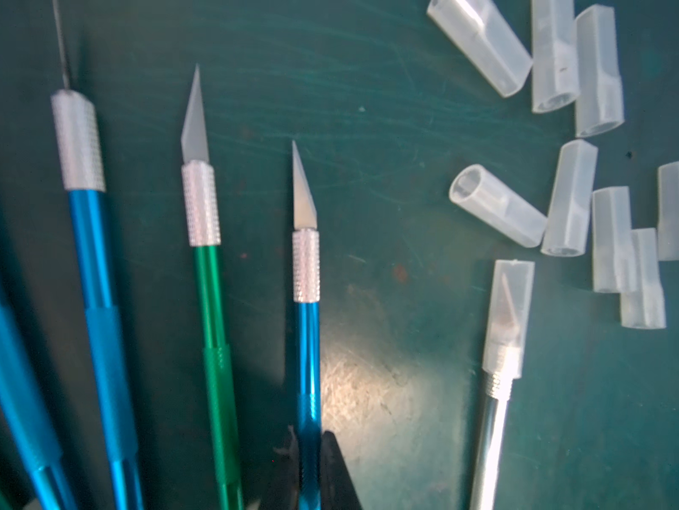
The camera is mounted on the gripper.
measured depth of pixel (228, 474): 3.2 inches
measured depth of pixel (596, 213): 5.1 inches
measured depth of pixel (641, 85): 5.2 inches
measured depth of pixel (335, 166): 3.5 inches
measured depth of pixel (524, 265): 4.4 inches
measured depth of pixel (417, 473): 4.3 inches
